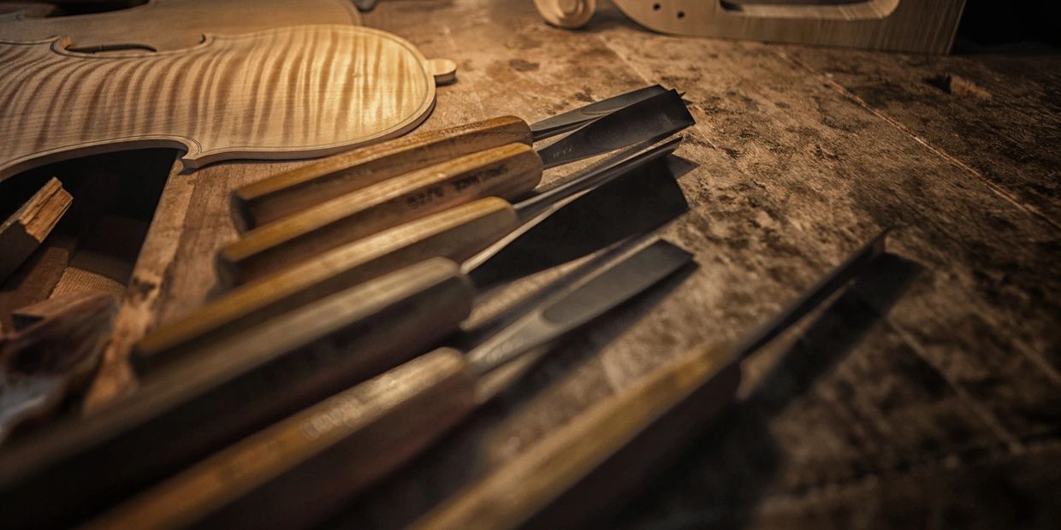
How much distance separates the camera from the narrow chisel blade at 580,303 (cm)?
around 22.5 cm

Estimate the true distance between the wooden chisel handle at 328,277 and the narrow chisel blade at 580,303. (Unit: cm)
around 8.1 cm

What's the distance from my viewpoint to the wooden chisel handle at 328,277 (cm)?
around 20.1 cm

